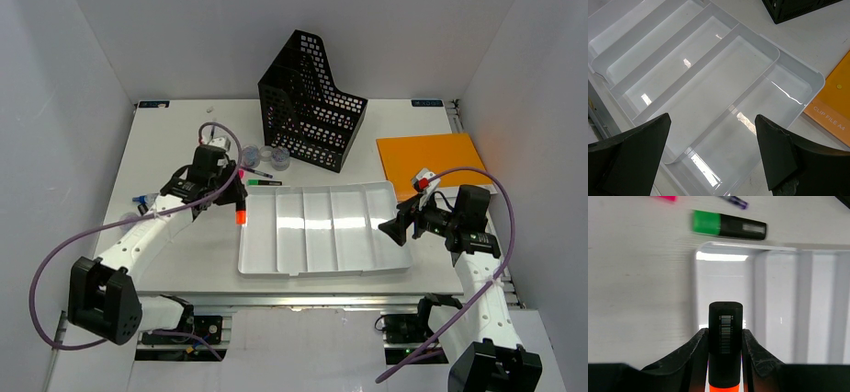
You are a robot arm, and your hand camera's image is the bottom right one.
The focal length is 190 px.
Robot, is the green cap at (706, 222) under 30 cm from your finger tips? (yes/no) Yes.
